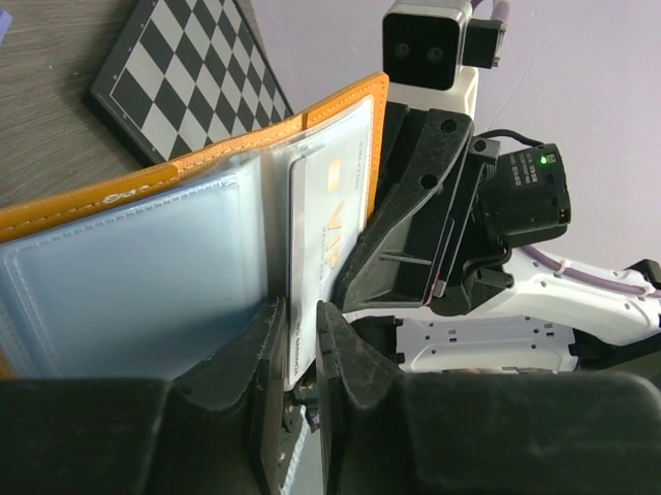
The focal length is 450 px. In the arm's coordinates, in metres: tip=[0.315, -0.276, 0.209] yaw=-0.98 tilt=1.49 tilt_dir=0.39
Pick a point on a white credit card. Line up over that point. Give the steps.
White credit card: pixel (328, 228)
Spot straight below the gripper: (297, 303)
Error right in the picture ≈ 0.000 m
Error up in the picture ≈ 0.027 m
Picture right, in the arm's axes = (cos(yaw), sin(yaw)) = (cos(-0.98), sin(-0.98)) = (0.557, -0.830)
Picture up, in the arm's axes = (-sin(yaw), cos(yaw)) = (0.830, 0.557)
Move = error right * picture right + error up * picture up = 0.000 * (0.557, -0.830) + 0.027 * (0.830, 0.557) = (0.022, 0.015) m
New position = tip + move = (0.315, -0.276) + (0.022, 0.015) = (0.337, -0.261) m
Length of the move = sqrt(0.022^2 + 0.015^2) = 0.027 m
Lined up already (within 0.02 m)? 0.027 >= 0.02, so no
